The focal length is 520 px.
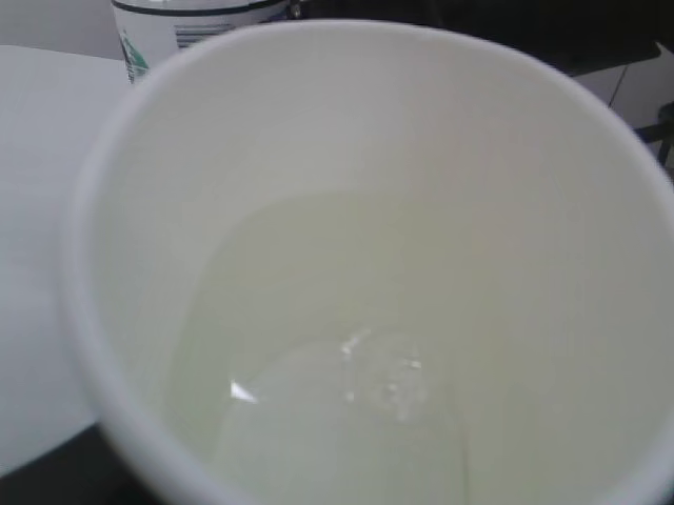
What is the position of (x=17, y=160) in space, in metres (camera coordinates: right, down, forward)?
(-0.221, -0.052, 0.361)

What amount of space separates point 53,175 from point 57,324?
0.466ft

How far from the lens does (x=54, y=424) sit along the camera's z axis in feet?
0.694

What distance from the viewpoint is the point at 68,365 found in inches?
9.24

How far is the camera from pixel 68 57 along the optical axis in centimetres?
51.3

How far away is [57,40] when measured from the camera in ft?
1.821

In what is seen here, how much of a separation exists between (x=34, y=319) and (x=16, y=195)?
0.378 ft

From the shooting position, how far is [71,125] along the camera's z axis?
0.408m

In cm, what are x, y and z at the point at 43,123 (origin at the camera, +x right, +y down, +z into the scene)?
(-22.8, -8.7, 40.6)

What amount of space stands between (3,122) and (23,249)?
0.542 ft

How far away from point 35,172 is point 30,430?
204 mm

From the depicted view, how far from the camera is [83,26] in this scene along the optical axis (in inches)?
21.89

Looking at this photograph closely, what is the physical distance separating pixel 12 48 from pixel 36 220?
301mm

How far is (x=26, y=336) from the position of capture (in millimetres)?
245

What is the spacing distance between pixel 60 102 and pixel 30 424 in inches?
12.26

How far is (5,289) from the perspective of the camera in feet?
0.872

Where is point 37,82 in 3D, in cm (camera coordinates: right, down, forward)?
(-26.4, -13.5, 46.1)

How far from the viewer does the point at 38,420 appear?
0.212m
